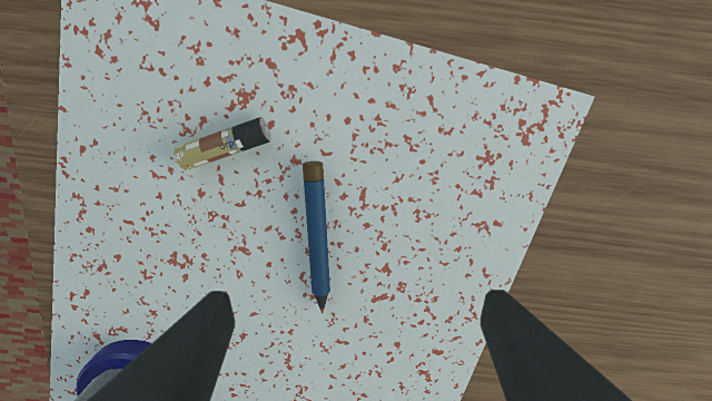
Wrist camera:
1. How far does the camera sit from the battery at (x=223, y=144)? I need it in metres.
0.258 metres.
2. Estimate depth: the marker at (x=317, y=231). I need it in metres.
0.280 metres.
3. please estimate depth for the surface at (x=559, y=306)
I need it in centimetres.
31.6 centimetres.
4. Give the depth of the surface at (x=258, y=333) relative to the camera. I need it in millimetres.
325 millimetres.
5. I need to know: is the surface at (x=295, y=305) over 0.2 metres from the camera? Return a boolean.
True
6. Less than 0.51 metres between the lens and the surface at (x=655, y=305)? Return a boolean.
True
